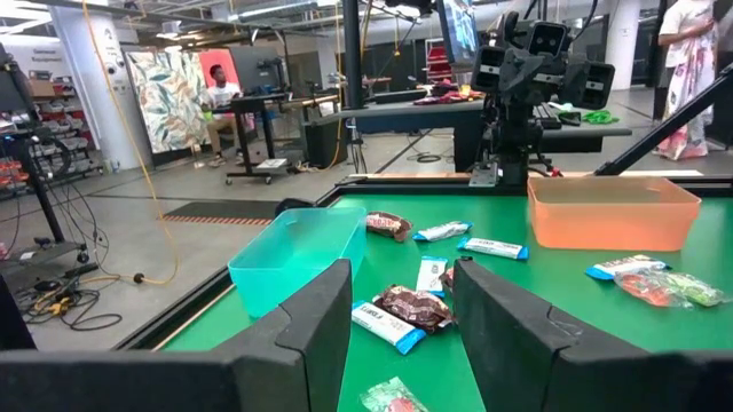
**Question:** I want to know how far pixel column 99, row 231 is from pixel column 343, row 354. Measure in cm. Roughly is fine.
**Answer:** 416 cm

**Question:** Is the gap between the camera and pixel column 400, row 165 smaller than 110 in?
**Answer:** No

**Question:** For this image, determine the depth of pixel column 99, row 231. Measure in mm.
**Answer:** 3408 mm

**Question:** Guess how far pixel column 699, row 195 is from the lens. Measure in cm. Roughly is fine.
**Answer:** 62 cm

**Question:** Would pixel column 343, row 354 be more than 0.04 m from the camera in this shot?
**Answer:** Yes

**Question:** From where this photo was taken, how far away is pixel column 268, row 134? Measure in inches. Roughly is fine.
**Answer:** 187 in

